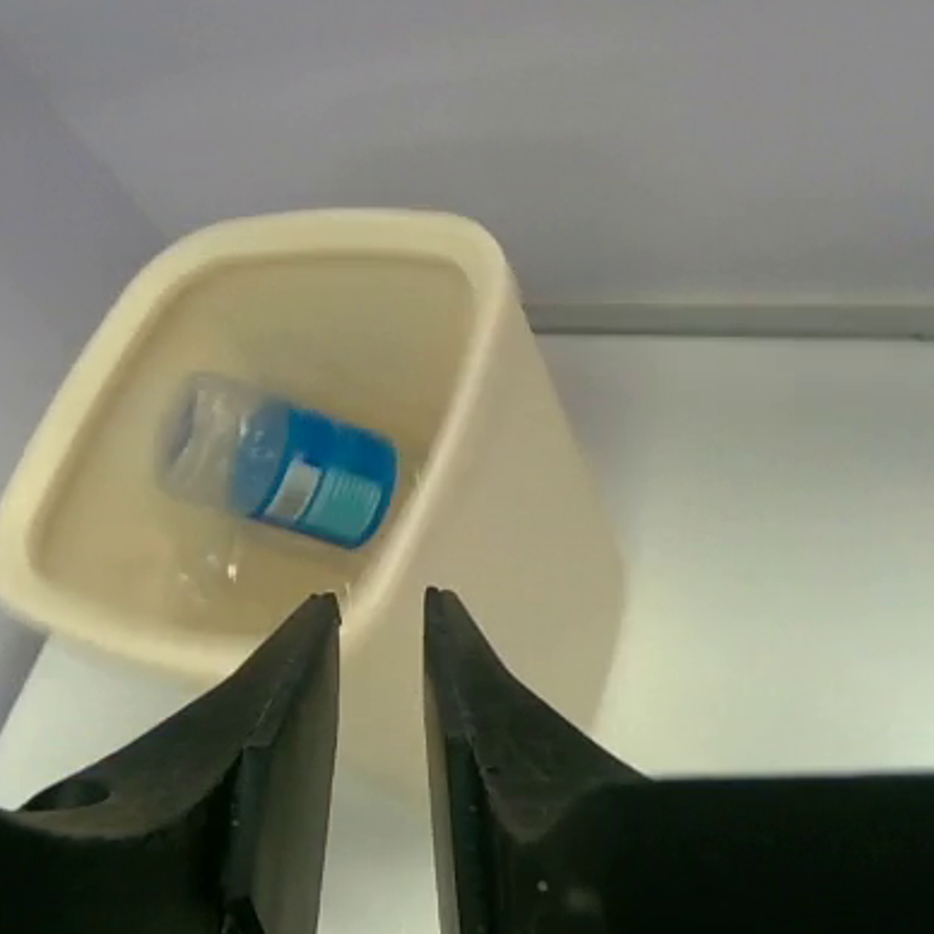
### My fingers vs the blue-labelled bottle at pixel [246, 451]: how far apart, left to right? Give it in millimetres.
left by 75 millimetres

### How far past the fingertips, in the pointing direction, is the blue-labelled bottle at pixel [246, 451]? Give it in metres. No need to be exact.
0.23 metres

